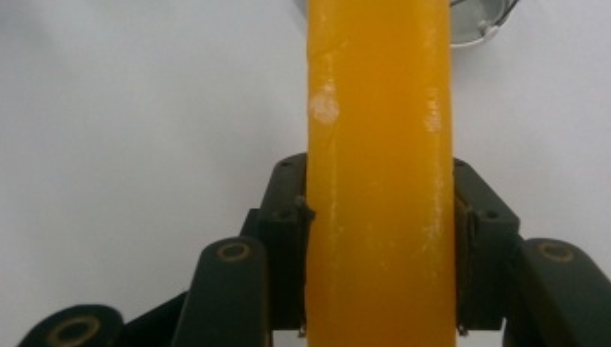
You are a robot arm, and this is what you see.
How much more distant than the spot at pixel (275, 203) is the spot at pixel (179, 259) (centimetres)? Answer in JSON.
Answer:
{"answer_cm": 14.2}
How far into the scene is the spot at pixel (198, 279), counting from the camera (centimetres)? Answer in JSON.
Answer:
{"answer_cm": 6.6}
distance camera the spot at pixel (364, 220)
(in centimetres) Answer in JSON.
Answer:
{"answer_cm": 8.2}
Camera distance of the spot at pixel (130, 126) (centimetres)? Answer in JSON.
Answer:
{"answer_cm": 24.4}
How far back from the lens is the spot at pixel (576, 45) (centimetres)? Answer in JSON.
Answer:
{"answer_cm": 24.6}
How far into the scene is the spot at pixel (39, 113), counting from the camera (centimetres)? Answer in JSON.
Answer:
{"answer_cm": 24.7}
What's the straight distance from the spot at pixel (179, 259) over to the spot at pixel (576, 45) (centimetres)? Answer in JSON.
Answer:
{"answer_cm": 27.9}
